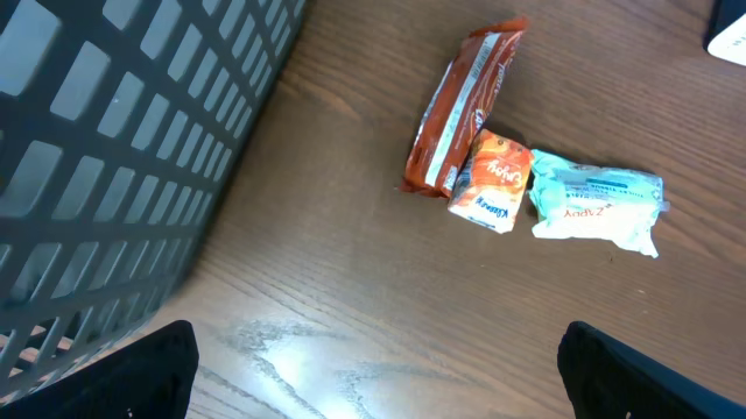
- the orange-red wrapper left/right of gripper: right
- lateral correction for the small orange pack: right
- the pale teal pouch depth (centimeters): 30
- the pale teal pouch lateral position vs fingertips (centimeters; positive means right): +18
